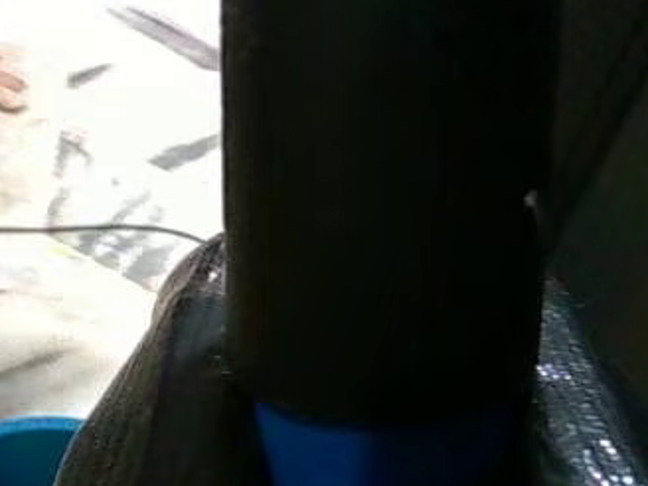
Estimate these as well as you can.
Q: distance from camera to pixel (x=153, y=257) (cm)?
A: 112.5 cm
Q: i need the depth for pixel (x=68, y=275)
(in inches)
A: 42.1 in
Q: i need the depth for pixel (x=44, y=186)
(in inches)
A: 46.7 in
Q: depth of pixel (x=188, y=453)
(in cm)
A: 5.8 cm
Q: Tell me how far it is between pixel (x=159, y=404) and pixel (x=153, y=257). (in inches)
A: 42.9 in
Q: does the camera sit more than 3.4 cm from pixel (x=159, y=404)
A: Yes
